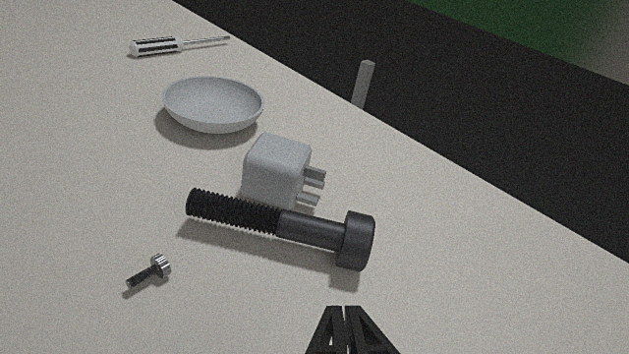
(1) what is distance between the bolt seen at [291, 225] and the screwdriver seen at [165, 45]
Solution: roughly 33.5 cm
(2) Farther one, the screwdriver seen at [165, 45] or the surface at [586, 255]?
Solution: the screwdriver seen at [165, 45]
(3) Which would the camera see as farther away: the plug seen at [280, 172] or the bowl seen at [212, 103]?
Solution: the bowl
(4) Need depth of the bolt seen at [291, 225] from the camera.
Solution: roughly 25.9 cm
(5) Depth to the surface at [542, 216], please.
Solution: roughly 36.1 cm
(6) Which is the closer of the two, the surface at [72, 69] or the surface at [199, 250]?
Solution: the surface at [199, 250]
(7) Please compute the straight-line distance between the surface at [586, 255] and the bowl seen at [212, 103].
Solution: roughly 36.2 cm
